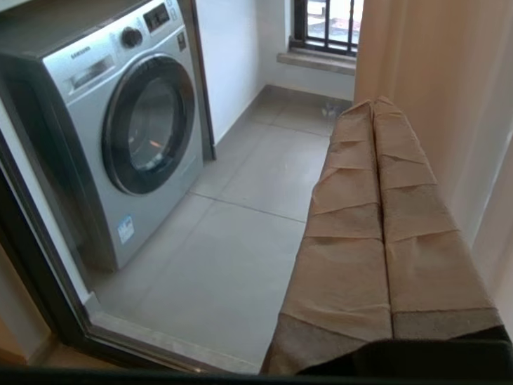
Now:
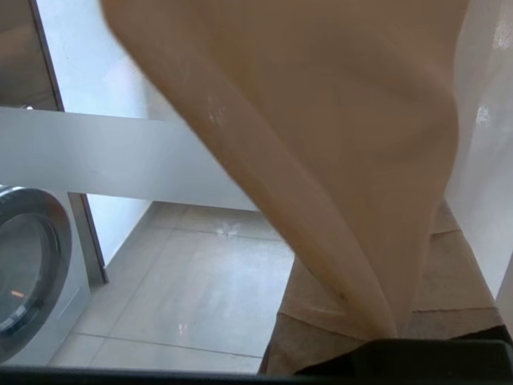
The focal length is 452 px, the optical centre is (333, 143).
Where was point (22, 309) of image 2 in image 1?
[159, 156]
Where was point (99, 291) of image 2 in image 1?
[209, 165]
